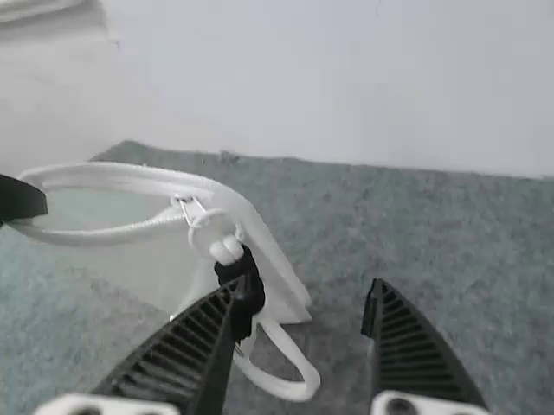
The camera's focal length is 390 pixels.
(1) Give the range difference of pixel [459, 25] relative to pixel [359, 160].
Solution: My estimate is -15.8 centimetres.
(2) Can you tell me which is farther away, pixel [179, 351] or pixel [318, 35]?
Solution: Farther: pixel [318, 35]
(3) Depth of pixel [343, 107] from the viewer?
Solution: Looks like 51.7 centimetres.
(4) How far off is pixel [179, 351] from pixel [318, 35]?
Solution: 45.2 centimetres
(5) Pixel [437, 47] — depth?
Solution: Approximately 42.5 centimetres.
